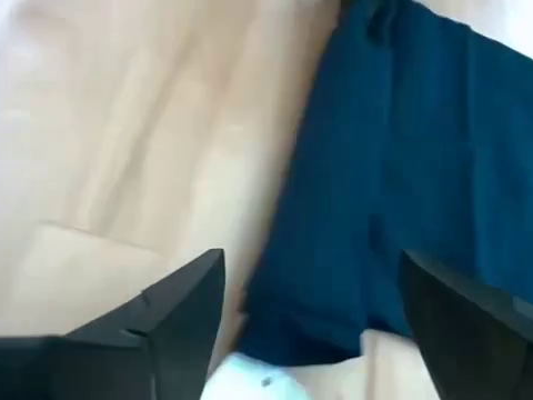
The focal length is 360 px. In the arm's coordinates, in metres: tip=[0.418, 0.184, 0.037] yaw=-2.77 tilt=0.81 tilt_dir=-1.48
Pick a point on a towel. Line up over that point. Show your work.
Towel: pixel (445, 189)
Spot straight below the gripper: (277, 286)
Gap right in the image ≈ 0.097 m
Gap up in the image ≈ 0.058 m
Image right, in the arm's axes = (cos(yaw), sin(yaw)) = (cos(-2.77), sin(-2.77)) = (-0.932, -0.363)
Image up, in the arm's axes = (-sin(yaw), cos(yaw)) = (0.363, -0.932)
Move = gap right * image right + gap up * image up = 0.097 * (-0.932, -0.363) + 0.058 * (0.363, -0.932) = (-0.069, -0.089) m
Target = tip + move = (0.418, 0.184) + (-0.069, -0.089) = (0.349, 0.095) m
Length of the move = sqrt((-0.069)^2 + (-0.089)^2) = 0.113 m
Already lined up (within 0.02 m)? 0.113 >= 0.02, so no
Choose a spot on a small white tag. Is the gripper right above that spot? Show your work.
Small white tag: pixel (258, 381)
Spot straight below the gripper: (277, 286)
Gap right in the image ≈ -0.006 m
Gap up in the image ≈ -0.035 m
Image right, in the arm's axes = (cos(yaw), sin(yaw)) = (cos(-2.77), sin(-2.77)) = (-0.932, -0.363)
Image up, in the arm's axes = (-sin(yaw), cos(yaw)) = (0.363, -0.932)
Move = gap right * image right + gap up * image up = -0.006 * (-0.932, -0.363) + (-0.035) * (0.363, -0.932) = (-0.007, 0.035) m
Target = tip + move = (0.418, 0.184) + (-0.007, 0.035) = (0.411, 0.219) m
Length of the move = sqrt((-0.007)^2 + 0.035^2) = 0.036 m
Lined up (within 0.02 m)? 0.036 >= 0.02, so no
